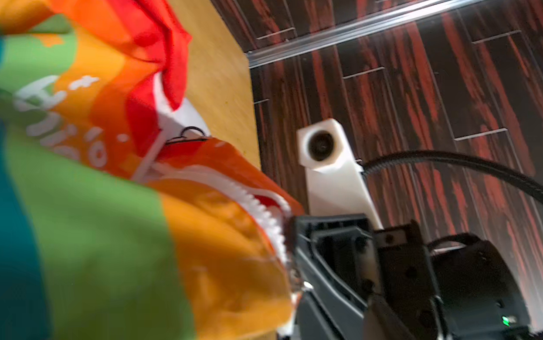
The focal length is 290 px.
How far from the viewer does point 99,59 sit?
20.9 cm

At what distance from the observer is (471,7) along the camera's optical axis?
2.453ft

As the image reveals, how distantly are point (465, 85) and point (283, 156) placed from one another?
1.605ft

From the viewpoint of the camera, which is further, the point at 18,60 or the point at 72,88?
the point at 72,88

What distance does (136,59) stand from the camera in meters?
0.242

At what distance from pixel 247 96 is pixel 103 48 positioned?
22.27 inches

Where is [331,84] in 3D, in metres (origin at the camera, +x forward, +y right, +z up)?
(0.815, 0.173, 0.228)

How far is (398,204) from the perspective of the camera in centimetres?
71.3

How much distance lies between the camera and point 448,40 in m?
0.749

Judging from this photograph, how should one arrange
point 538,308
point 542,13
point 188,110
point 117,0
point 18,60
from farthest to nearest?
point 542,13
point 538,308
point 188,110
point 117,0
point 18,60

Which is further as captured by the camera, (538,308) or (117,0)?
(538,308)

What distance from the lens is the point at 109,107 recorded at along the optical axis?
0.816 feet

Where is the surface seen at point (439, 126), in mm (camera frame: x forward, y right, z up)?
(714, 418, 103)

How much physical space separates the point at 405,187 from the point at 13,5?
28.98 inches

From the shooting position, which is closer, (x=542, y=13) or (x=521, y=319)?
(x=521, y=319)

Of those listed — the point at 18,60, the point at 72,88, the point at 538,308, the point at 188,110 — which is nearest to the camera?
the point at 18,60

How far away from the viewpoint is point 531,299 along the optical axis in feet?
2.022

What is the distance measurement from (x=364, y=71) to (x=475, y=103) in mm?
276

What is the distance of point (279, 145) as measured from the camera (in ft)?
2.705

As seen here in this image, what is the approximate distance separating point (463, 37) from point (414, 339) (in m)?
0.891

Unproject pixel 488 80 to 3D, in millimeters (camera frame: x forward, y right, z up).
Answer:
(703, 536, 209)

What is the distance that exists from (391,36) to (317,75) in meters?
0.227

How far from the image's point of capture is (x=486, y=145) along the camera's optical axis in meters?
0.679
